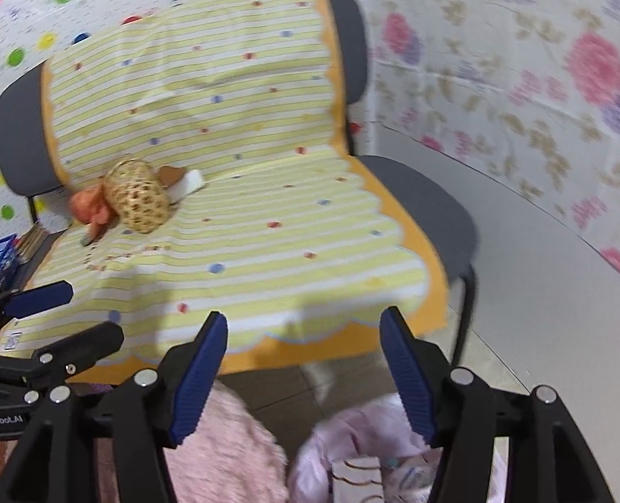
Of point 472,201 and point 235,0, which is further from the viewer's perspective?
point 472,201

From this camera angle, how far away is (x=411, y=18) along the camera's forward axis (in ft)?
1.741

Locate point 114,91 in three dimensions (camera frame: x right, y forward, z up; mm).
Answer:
(-338, 406, 276)

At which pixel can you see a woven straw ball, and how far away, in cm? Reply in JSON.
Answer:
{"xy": [137, 201], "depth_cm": 35.3}

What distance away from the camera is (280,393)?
671mm

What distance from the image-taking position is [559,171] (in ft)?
1.237

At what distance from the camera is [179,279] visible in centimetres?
30.4

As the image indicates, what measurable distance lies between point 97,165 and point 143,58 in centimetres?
21.5

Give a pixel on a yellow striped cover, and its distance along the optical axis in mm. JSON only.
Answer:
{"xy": [253, 224], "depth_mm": 388}

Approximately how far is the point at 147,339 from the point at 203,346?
23.0 centimetres

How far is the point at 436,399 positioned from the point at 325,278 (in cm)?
23.1

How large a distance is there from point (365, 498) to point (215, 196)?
518 millimetres

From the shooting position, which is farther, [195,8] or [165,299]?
[195,8]

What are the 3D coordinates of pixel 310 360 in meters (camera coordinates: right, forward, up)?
(0.001, 0.275, -0.101)

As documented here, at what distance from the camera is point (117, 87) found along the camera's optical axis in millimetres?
405

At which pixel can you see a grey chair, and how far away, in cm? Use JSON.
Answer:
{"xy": [424, 209], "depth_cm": 36.3}

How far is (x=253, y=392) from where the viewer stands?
680mm

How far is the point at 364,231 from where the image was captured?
34.5 centimetres

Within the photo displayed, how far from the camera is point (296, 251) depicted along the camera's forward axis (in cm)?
33.4

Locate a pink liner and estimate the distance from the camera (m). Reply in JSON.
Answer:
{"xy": [338, 443], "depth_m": 0.356}

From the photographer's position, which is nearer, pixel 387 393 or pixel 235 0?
pixel 235 0
